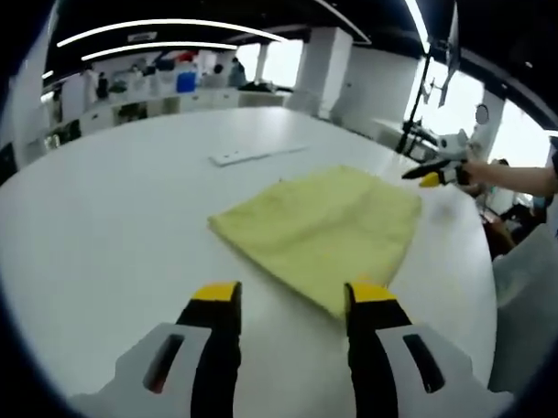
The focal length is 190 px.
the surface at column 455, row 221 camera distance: 0.324 m
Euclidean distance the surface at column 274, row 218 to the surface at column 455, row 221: 0.437 m
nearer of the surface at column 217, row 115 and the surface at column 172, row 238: the surface at column 172, row 238
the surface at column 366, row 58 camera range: 3.360 m
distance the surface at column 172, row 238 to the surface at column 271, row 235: 0.117 m
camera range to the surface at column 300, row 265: 0.191 m
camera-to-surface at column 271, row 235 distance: 0.221 m
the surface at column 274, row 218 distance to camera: 0.250 m
